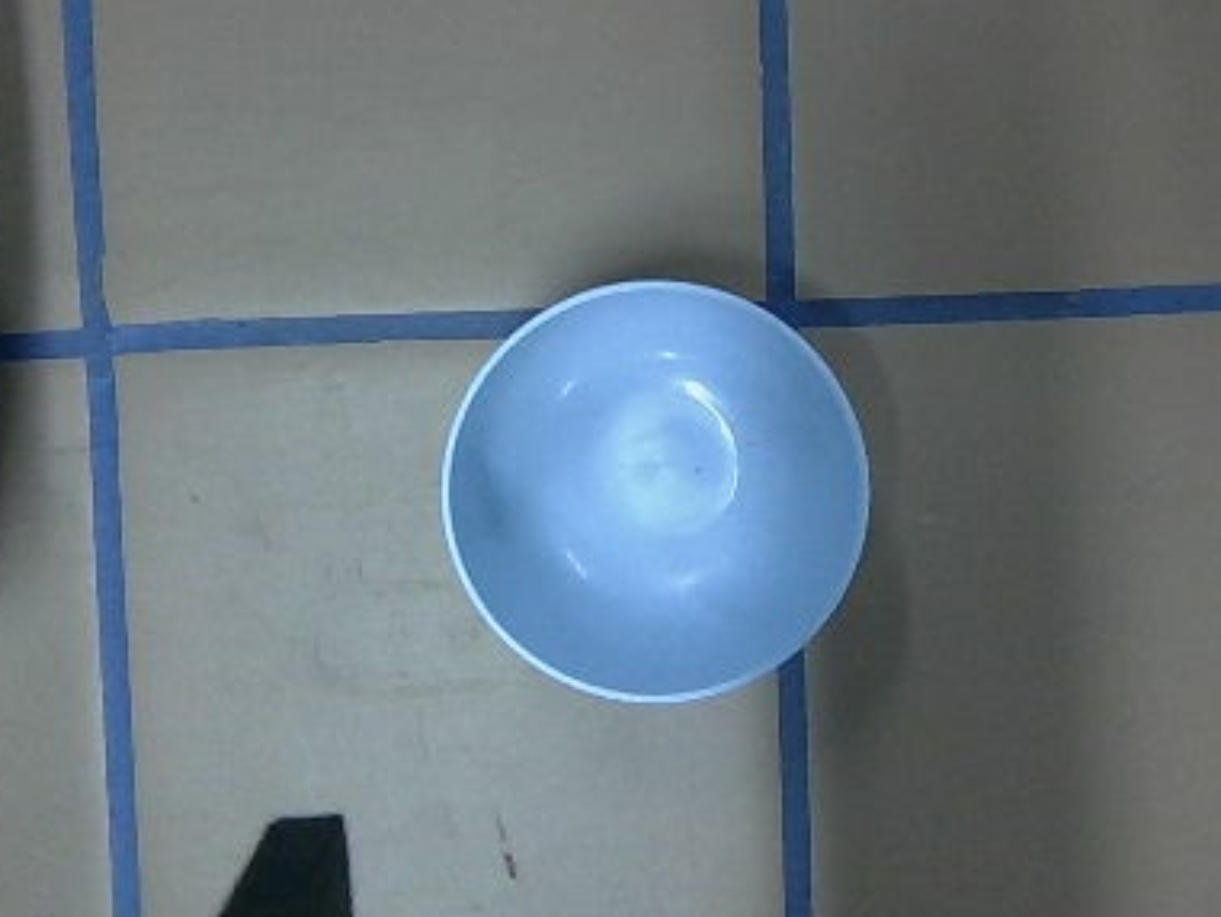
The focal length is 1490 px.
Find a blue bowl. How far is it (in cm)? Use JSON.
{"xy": [652, 469], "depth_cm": 52.5}
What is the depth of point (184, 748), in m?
0.535
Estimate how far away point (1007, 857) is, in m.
0.534
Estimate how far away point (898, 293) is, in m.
0.525
